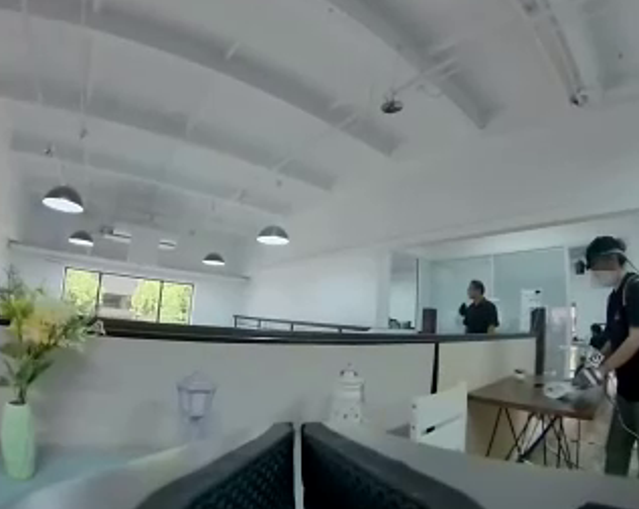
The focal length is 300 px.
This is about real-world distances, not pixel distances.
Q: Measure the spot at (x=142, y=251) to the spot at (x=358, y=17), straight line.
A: 14.8 ft.
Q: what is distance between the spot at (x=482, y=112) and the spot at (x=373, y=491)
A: 14.2 ft.
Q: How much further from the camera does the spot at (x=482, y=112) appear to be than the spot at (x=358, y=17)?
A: 4.0 ft.
